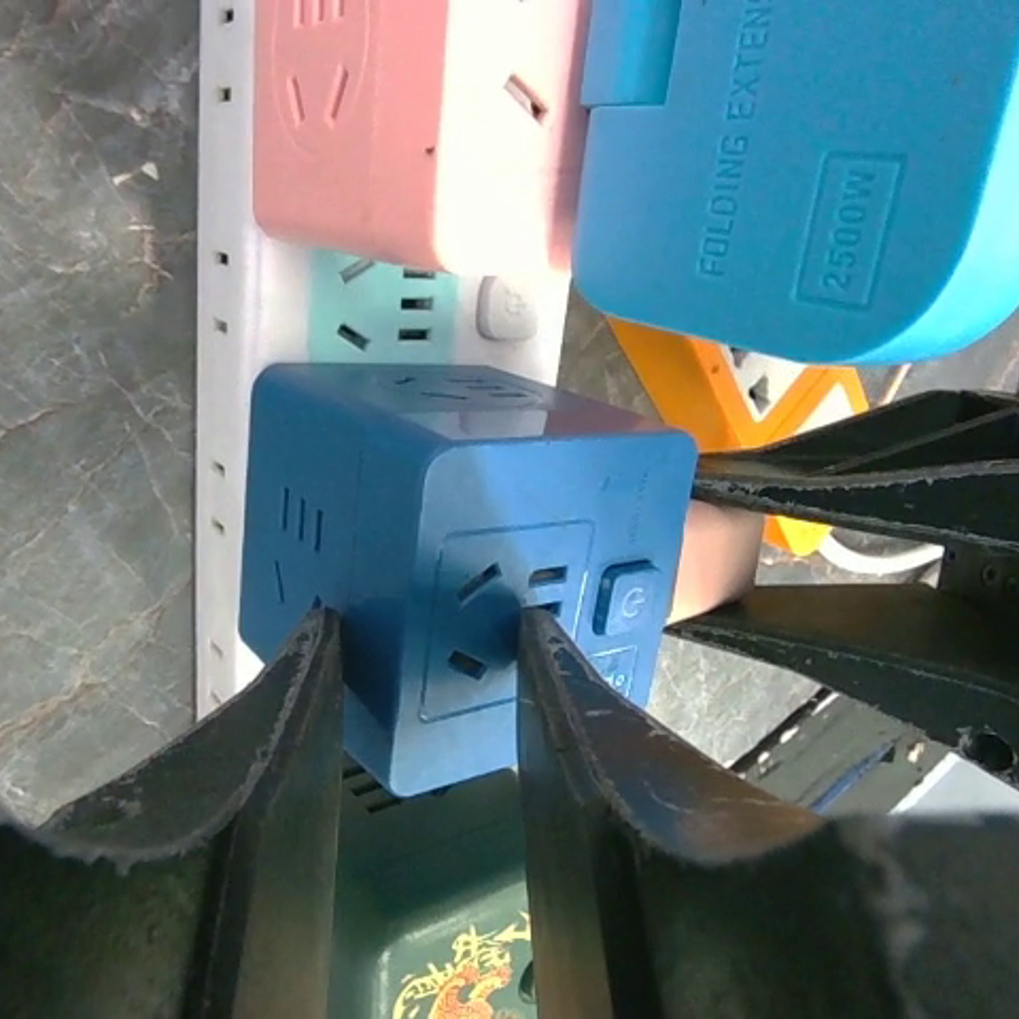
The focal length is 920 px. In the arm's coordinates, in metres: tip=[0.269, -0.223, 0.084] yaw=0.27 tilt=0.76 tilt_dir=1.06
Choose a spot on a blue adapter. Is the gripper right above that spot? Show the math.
Blue adapter: pixel (463, 493)
Where the gripper would land: (431, 627)
Offset right in the picture ≈ 0.000 m
Offset up in the picture ≈ 0.026 m
Picture right, in the arm's axes = (cos(yaw), sin(yaw)) = (cos(0.27), sin(0.27)) = (0.964, 0.267)
Picture up, in the arm's axes = (-sin(yaw), cos(yaw)) = (-0.267, 0.964)
Move = offset right × picture right + offset up × picture up = 0.000 × (0.964, 0.267) + 0.026 × (-0.267, 0.964) = (-0.007, 0.025) m
Goal = tip + move = (0.269, -0.223) + (-0.007, 0.025) = (0.262, -0.198) m
Distance to move = √((-0.007)² + 0.025²) = 0.026 m
Lined up (within 0.02 m)? 0.026 ≥ 0.02, so no
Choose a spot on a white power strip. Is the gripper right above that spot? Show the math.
White power strip: pixel (251, 266)
Where the gripper would land: (431, 627)
Offset right in the picture ≈ -0.006 m
Offset up in the picture ≈ 0.054 m
Picture right, in the arm's axes = (cos(yaw), sin(yaw)) = (cos(0.27), sin(0.27)) = (0.964, 0.267)
Picture up, in the arm's axes = (-sin(yaw), cos(yaw)) = (-0.267, 0.964)
Move = offset right × picture right + offset up × picture up = -0.006 × (0.964, 0.267) + 0.054 × (-0.267, 0.964) = (-0.020, 0.050) m
Goal = tip + move = (0.269, -0.223) + (-0.020, 0.050) = (0.249, -0.173) m
Distance to move = √((-0.020)² + 0.050²) = 0.054 m
Lined up (within 0.02 m)? 0.054 ≥ 0.02, so no
